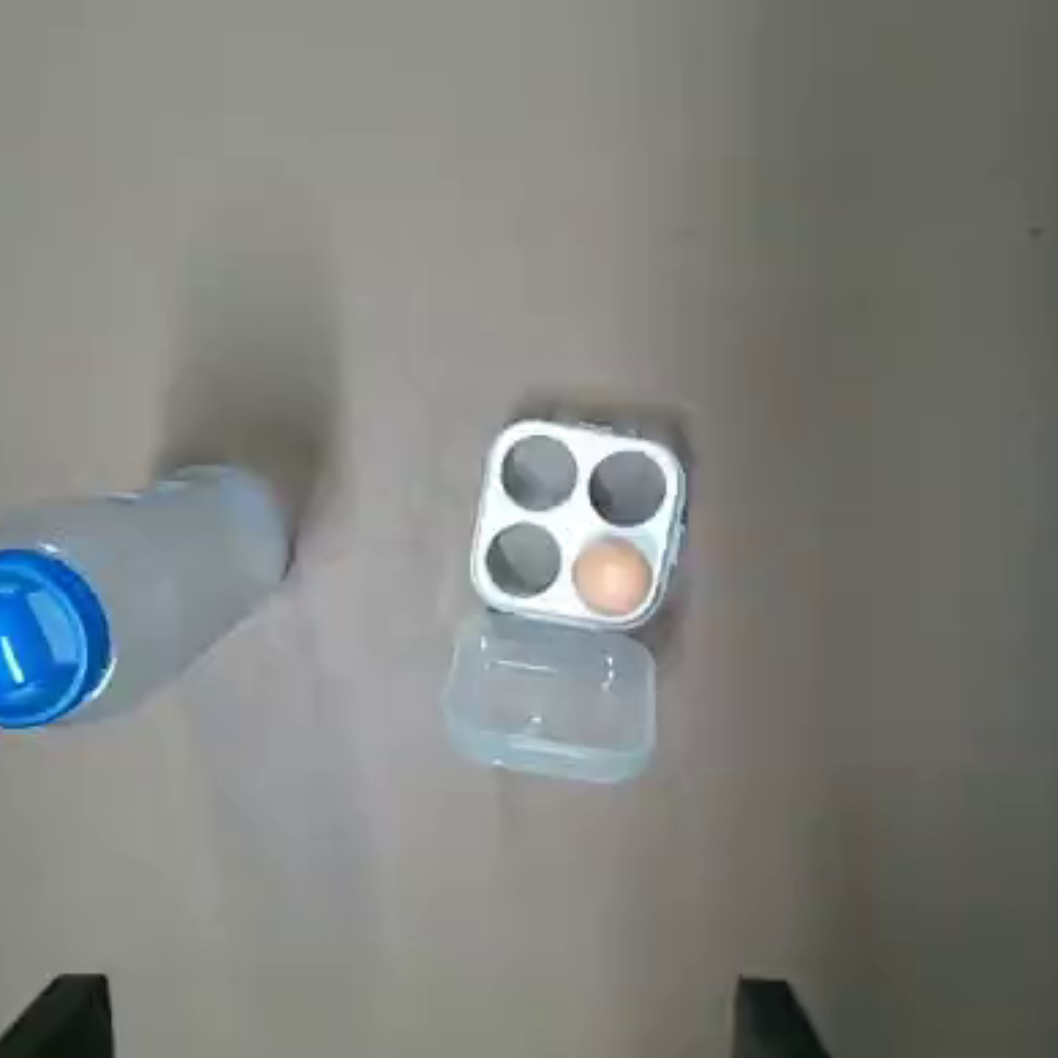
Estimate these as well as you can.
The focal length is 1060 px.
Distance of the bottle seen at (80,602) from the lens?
Roughly 36.9 cm.
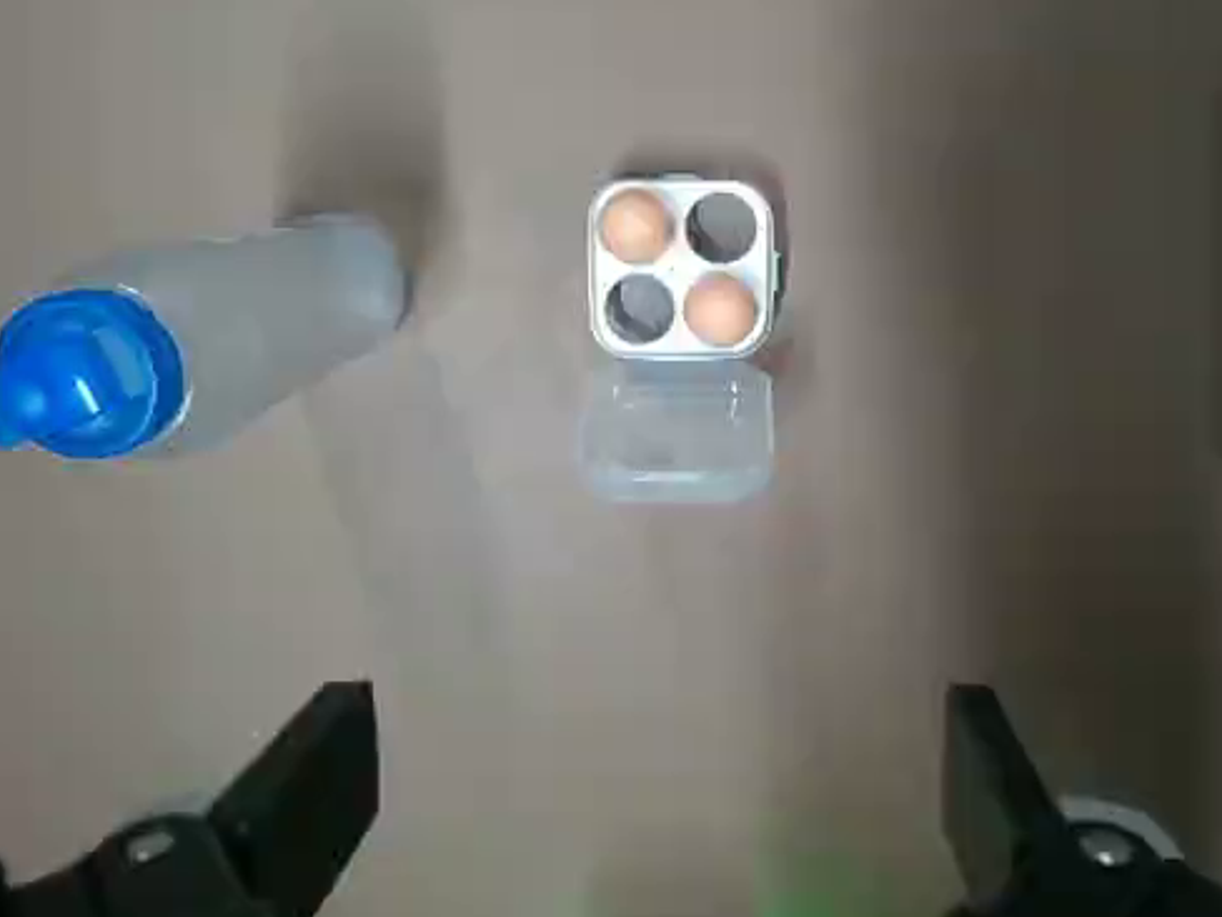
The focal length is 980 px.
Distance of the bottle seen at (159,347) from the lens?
Roughly 35.9 cm.
